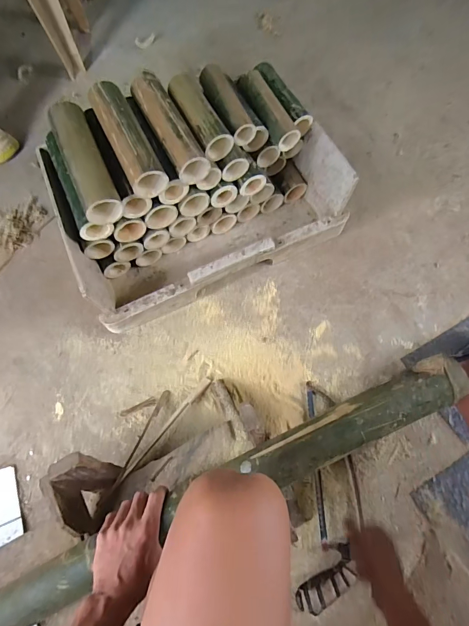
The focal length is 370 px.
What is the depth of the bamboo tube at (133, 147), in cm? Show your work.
Endpoints: (96, 82), (157, 196)
Physical size ≈ 23.9 cm
Size in the image = √((157 - 96)² + (196 - 82)²) = 129 px
Distance = focal length · physical size / size in the image = 370 · 23.9 / 129 = 68.6 cm
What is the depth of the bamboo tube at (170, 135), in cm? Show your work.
Endpoints: (137, 76), (201, 181)
Physical size ≈ 23.4 cm
Size in the image = √((201 - 137)² + (181 - 76)²) = 123 px
Distance = focal length · physical size / size in the image = 370 · 23.4 / 123 = 70.4 cm
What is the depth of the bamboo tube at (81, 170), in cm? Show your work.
Endpoints: (60, 102), (109, 223)
Physical size ≈ 24.0 cm
Size in the image = √((109 - 60)² + (223 - 102)²) = 131 px
Distance = focal length · physical size / size in the image = 370 · 24.0 / 131 = 67.8 cm
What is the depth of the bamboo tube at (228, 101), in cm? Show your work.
Endpoints: (204, 67), (249, 143)
Physical size ≈ 18.0 cm
Size in the image = √((249 - 204)² + (143 - 67)²) = 88 px
Distance = focal length · physical size / size in the image = 370 · 18.0 / 88 = 75.7 cm
